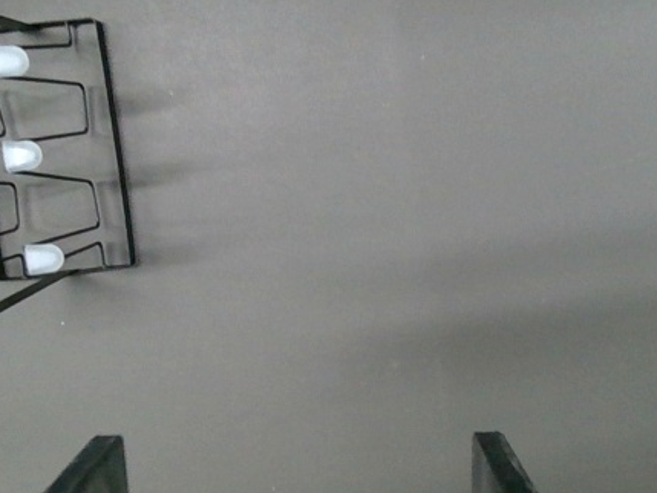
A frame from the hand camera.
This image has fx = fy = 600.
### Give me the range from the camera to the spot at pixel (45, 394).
I'd say 59.7 centimeters.

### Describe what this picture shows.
A black wire rack with white rounded pieces on it sits at the upper left of a plain grey surface, with two dark gripper fingers at the bottom edge.

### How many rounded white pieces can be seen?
Three rounded white pieces can be seen.

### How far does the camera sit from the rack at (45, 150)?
About 55.3 centimeters from the camera.

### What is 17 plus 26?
17 plus 26 is 43.

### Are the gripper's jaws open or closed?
The jaws are open, with a wide gap between them.

